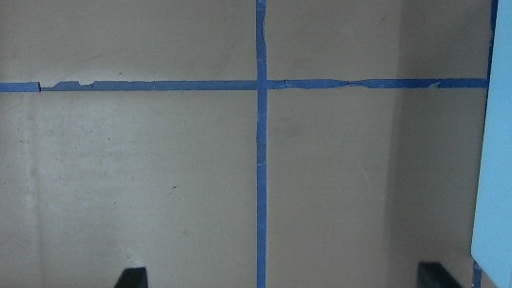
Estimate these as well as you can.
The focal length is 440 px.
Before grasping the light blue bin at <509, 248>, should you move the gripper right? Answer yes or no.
Yes
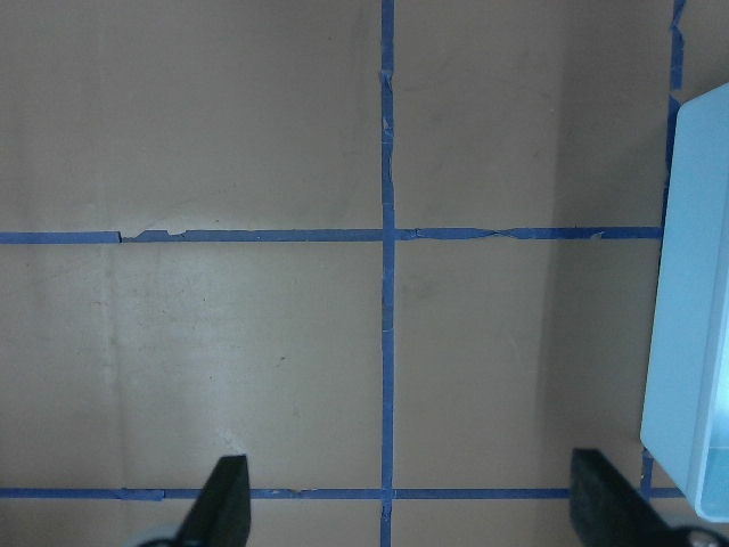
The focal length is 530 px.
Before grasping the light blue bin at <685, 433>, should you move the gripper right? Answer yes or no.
Yes
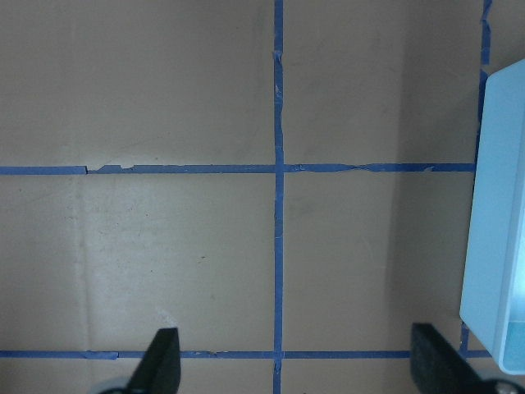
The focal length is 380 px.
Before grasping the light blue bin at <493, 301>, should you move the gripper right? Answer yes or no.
Yes
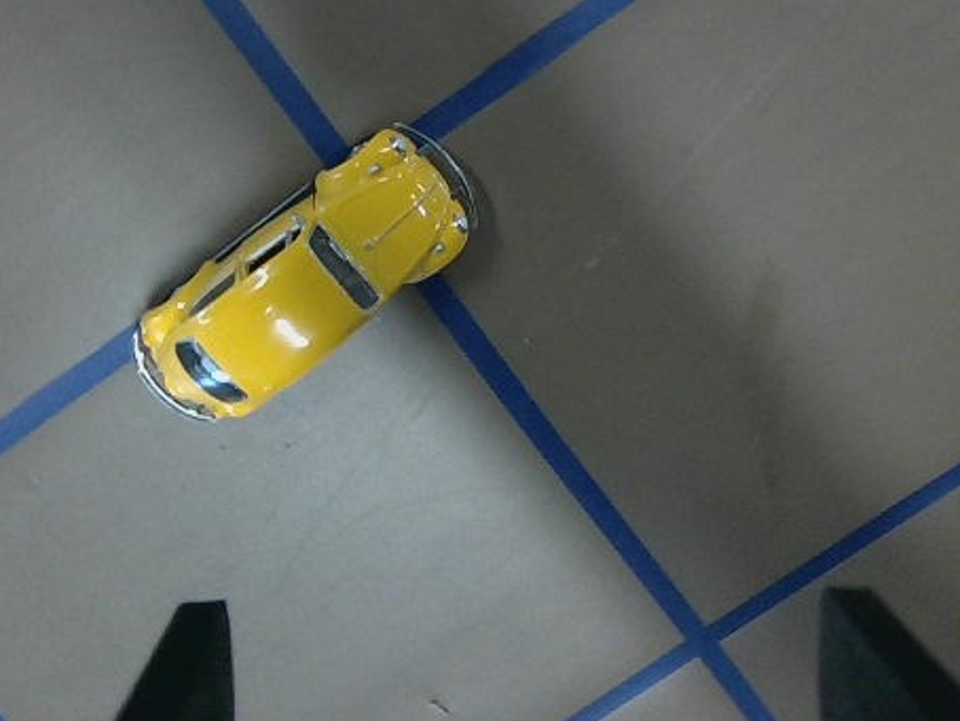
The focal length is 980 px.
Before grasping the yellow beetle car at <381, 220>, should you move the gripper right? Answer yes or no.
No
